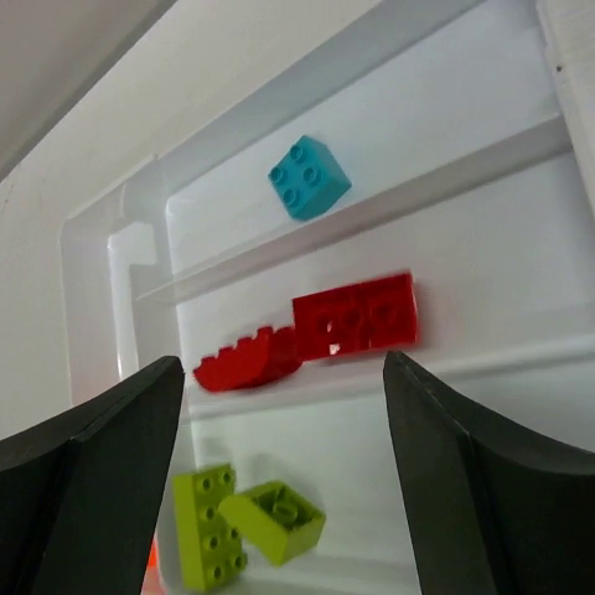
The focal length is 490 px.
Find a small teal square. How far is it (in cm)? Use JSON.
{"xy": [306, 179], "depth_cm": 24.7}
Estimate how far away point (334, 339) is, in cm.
23.1
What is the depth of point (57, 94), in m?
0.480
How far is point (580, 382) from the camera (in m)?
0.184
